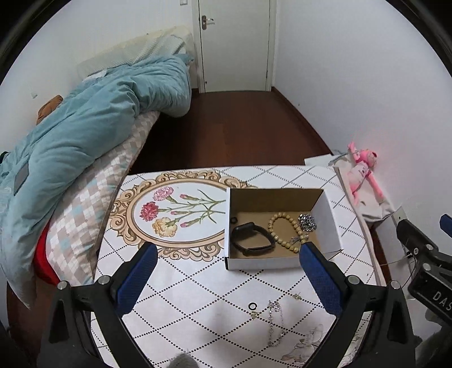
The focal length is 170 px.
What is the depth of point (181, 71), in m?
1.072
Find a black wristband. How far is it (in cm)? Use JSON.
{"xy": [247, 229], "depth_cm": 28.2}
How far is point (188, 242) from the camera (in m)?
0.298
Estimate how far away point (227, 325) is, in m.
0.208
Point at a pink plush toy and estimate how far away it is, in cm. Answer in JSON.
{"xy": [366, 158], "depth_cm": 62.0}
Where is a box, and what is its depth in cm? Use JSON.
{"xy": [256, 206], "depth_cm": 31.8}
